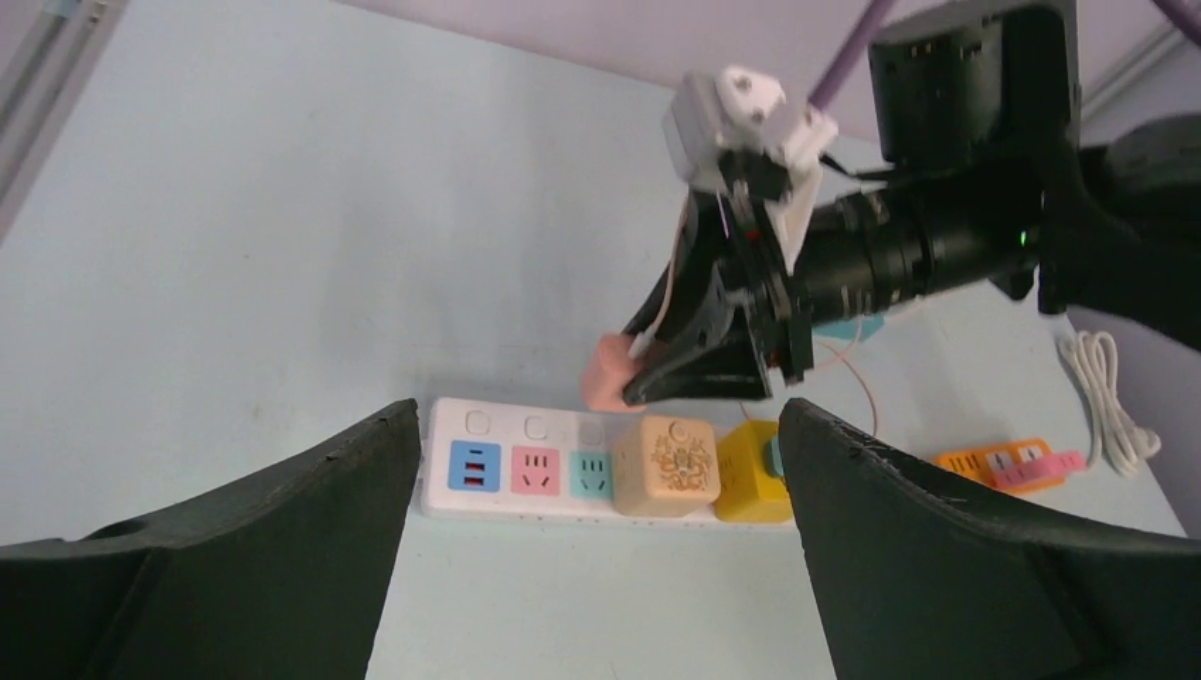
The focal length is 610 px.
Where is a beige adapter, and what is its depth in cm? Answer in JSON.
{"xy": [683, 466], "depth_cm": 39.7}
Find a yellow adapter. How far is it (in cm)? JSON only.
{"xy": [749, 480], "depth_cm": 41.9}
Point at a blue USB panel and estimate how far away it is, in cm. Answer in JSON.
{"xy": [473, 466], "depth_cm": 41.2}
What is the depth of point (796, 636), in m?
0.460
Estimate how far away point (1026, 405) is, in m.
0.688
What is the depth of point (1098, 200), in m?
0.231
